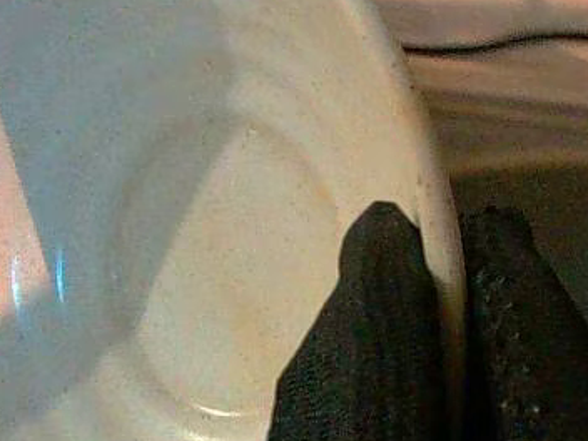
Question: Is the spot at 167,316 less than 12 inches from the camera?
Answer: Yes

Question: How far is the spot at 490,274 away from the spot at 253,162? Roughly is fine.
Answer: 3 inches

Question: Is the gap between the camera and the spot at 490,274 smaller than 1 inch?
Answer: No

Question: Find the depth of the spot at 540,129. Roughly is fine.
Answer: 12 inches

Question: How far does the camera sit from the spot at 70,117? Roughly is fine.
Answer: 6 inches

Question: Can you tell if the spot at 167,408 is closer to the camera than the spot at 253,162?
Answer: No

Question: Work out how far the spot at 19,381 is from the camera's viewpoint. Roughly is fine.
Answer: 7 inches

